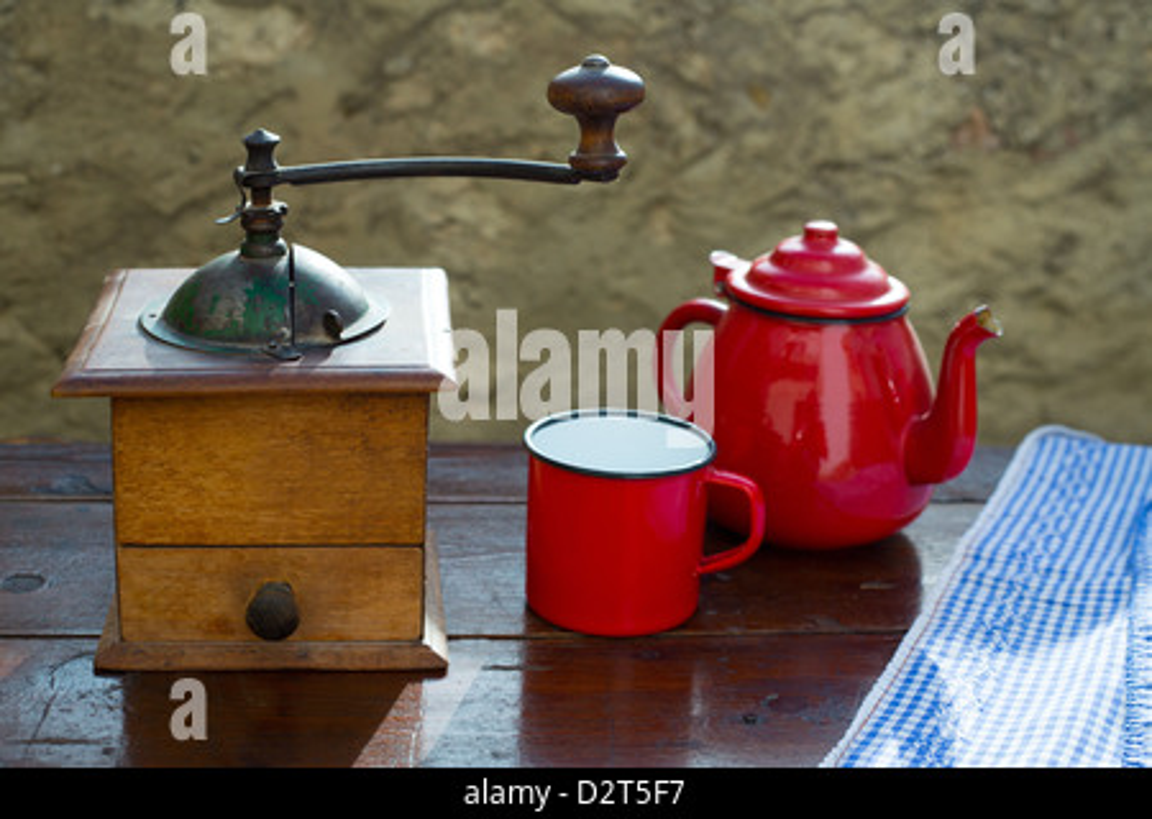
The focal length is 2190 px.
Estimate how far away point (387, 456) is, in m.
0.851
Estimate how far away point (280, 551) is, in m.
0.856
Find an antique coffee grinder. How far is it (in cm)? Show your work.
Position in the image: (290, 426)
Opposite edges: (162, 666), (592, 57)
Size in pixels = √((592 − 162)² + (666 − 57)²) = 746 px
True size ≈ 29.1 cm
Depth = focal length × true size / size in pixels = 2190 × 29.1 / 746 = 85.4 cm
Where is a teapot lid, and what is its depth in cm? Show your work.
Position in the image: (817, 280)
Opposite edges: (733, 272), (907, 290)
Size in pixels = √((907 − 733)² + (290 − 272)²) = 175 px
True size ≈ 7.6 cm
Depth = focal length × true size / size in pixels = 2190 × 7.6 / 175 = 95.1 cm
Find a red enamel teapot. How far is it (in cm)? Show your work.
Position in the image: (825, 392)
Opposite edges: (712, 254), (920, 510)
Size in pixels = √((920 − 712)² + (510 − 254)²) = 330 px
True size ≈ 14.3 cm
Depth = focal length × true size / size in pixels = 2190 × 14.3 / 330 = 94.9 cm
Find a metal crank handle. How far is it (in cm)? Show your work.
Position in the image: (564, 95)
Opposite edges: (236, 182), (641, 101)
Size in pixels = √((641 − 236)² + (182 − 101)²) = 413 px
True size ≈ 16.1 cm
Depth = focal length × true size / size in pixels = 2190 × 16.1 / 413 = 85.4 cm
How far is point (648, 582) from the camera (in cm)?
88.6
